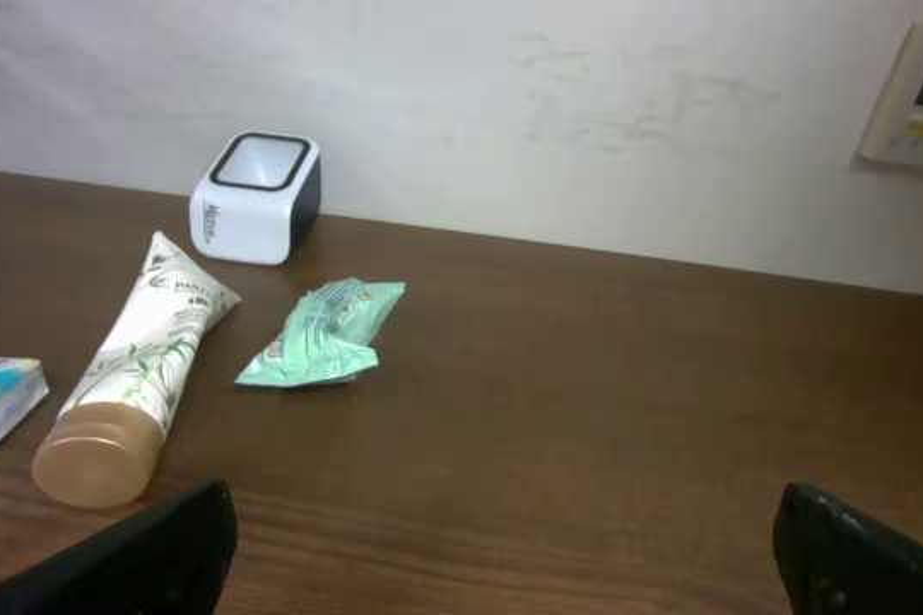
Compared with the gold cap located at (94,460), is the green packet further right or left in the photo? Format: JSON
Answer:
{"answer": "right"}
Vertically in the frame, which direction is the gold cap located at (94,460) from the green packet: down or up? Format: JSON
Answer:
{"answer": "down"}
